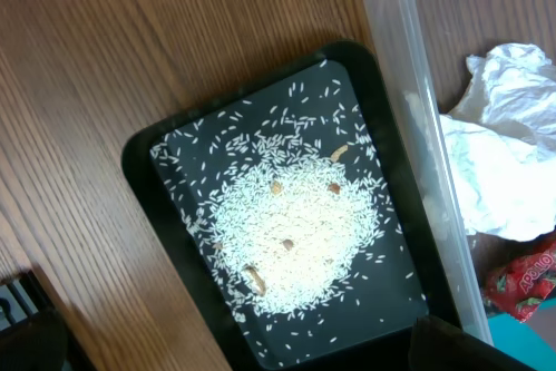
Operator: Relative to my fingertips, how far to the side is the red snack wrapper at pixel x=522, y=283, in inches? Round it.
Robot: 8in to the right
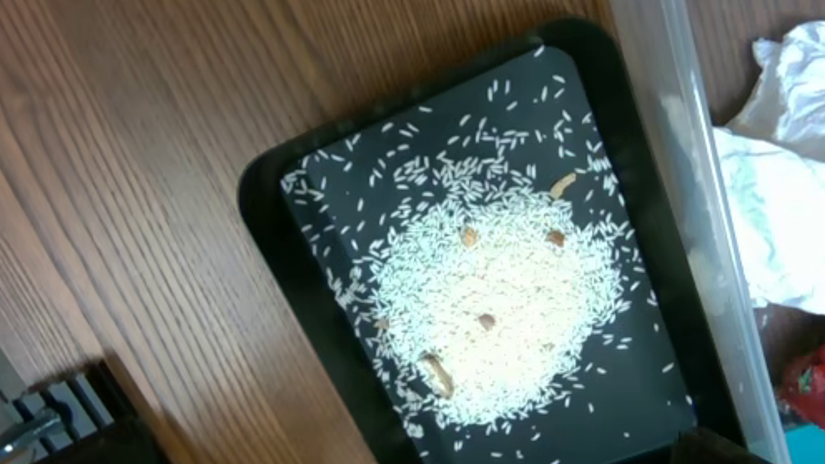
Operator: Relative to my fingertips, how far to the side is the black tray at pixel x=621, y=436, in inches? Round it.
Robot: 5in to the right
